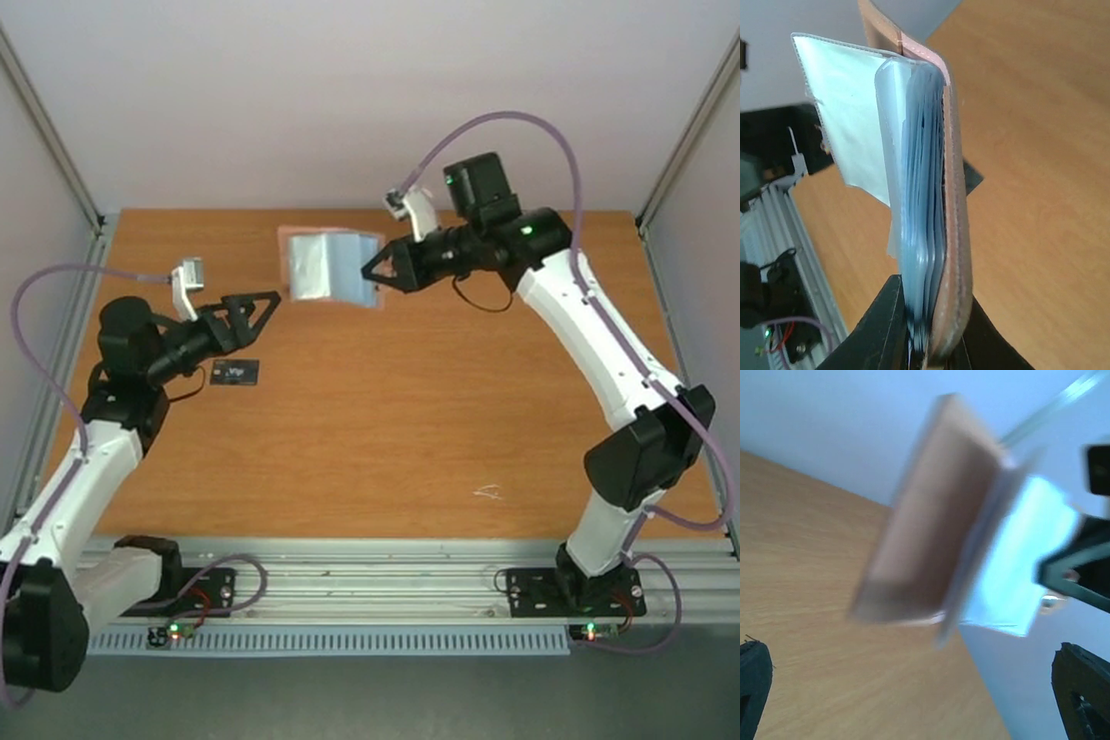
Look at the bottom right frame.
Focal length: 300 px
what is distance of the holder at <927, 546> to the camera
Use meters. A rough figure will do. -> Somewhere near 0.17 m.
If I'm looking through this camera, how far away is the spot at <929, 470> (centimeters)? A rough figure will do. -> About 15 cm.
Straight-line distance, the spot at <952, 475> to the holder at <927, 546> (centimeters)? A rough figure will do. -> The distance is about 4 cm.
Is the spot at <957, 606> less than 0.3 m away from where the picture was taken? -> Yes.
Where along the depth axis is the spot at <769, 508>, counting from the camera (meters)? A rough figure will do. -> I'd say 0.48 m.
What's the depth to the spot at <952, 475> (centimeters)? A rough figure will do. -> Estimated at 16 cm.
